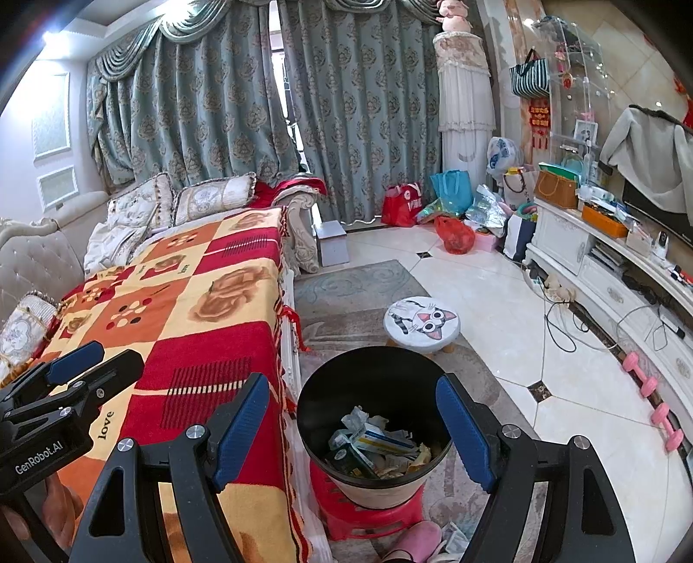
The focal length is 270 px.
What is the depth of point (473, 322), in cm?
109.1
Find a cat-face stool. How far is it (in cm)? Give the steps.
Pixel: (422, 323)
Endpoints: (385, 311), (457, 336)
Apparent span = √((457 - 385)² + (336 - 311)²) = 76 px
True span ≈ 26.3 cm
Distance = focal length · true span / apparent span = 270 · 26.3 / 76 = 93.4 cm
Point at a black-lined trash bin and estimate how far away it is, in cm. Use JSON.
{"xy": [373, 390], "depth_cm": 41.3}
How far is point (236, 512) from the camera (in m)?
0.185
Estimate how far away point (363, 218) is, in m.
2.214
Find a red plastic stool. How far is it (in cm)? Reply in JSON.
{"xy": [360, 516], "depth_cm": 37.3}
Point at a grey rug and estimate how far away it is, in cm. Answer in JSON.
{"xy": [351, 286], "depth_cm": 138.9}
